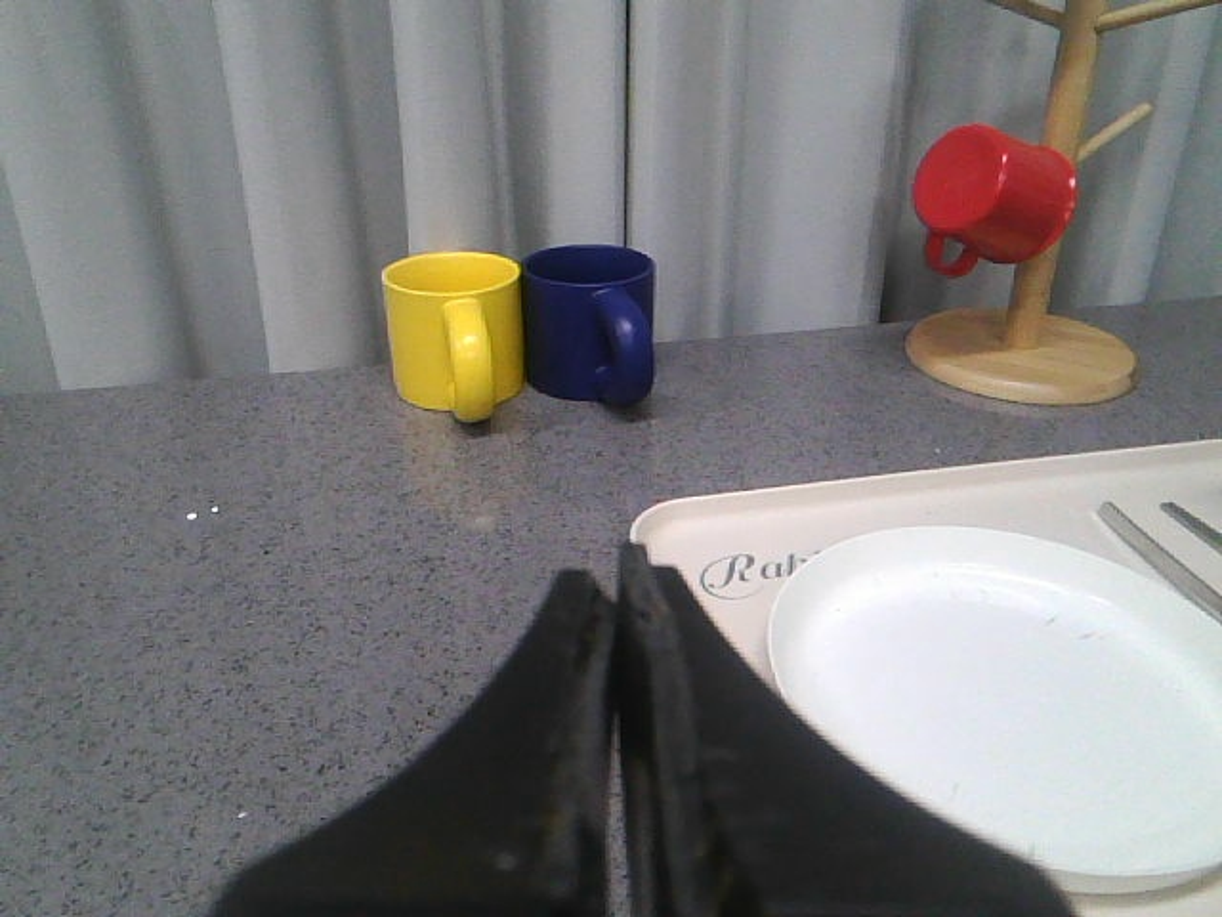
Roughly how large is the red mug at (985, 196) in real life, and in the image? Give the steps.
True span ≈ 9.1 cm
Opposite edges: (918, 210), (1075, 178)
Span in pixels = √((1075 − 918)² + (210 − 178)²) = 160 px
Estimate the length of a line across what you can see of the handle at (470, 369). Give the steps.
True span ≈ 7.5 cm
Opposite edges: (463, 298), (476, 421)
Span in pixels = √((476 − 463)² + (421 − 298)²) = 124 px
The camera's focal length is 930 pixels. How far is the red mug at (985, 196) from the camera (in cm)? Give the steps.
Distance = focal length × true span ÷ span in pixels = 930 × 9.1 ÷ 160 = 52.9 cm
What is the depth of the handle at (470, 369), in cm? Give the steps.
Distance = focal length × true span ÷ span in pixels = 930 × 7.5 ÷ 124 = 56.2 cm
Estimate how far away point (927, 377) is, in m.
0.640
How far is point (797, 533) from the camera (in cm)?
47.1
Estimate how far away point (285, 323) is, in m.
0.645
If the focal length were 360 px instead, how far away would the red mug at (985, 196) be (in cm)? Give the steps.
Distance = focal length × true span ÷ span in pixels = 360 × 9.1 ÷ 160 = 20.5 cm
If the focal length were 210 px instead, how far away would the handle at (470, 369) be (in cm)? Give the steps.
Distance = focal length × true span ÷ span in pixels = 210 × 7.5 ÷ 124 = 12.7 cm
